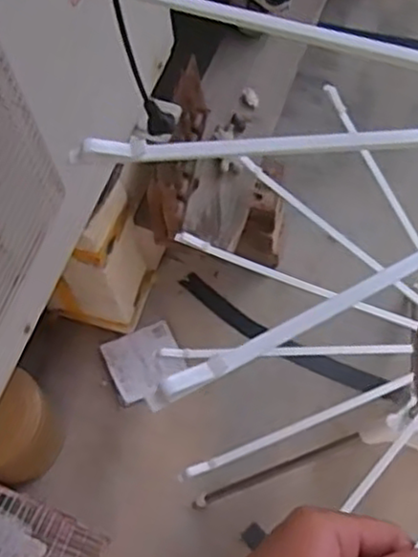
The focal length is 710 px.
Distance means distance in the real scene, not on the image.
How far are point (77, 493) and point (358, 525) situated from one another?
125.5 cm

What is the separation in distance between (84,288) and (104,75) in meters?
0.803

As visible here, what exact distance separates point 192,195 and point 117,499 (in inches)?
26.02

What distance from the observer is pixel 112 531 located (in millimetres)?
1464

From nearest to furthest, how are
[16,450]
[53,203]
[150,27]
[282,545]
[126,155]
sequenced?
[282,545] < [126,155] < [53,203] < [150,27] < [16,450]

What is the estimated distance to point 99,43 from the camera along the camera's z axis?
0.682 meters

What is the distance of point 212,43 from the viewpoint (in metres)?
1.503

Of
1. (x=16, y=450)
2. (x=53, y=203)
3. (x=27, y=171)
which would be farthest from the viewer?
(x=16, y=450)

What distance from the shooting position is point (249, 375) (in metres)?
1.523

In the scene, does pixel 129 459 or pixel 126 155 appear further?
pixel 129 459

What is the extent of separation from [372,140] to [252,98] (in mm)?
1064

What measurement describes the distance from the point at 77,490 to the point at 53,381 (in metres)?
0.236

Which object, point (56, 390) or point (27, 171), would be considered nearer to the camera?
point (27, 171)

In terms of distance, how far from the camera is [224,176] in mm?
1361

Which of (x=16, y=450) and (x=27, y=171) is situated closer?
(x=27, y=171)

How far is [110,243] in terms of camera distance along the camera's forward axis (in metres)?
1.242

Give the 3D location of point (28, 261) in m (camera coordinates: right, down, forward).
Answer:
(-0.172, -0.016, 0.678)

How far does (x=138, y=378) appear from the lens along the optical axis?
4.973ft

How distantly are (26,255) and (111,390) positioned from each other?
2.904 ft

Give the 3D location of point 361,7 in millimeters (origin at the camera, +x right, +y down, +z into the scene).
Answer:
(424, -754, 1985)

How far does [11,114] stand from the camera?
565mm

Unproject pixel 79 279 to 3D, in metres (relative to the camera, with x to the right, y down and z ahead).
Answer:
(-0.264, 0.003, 1.454)

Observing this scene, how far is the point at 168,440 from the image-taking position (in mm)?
1509
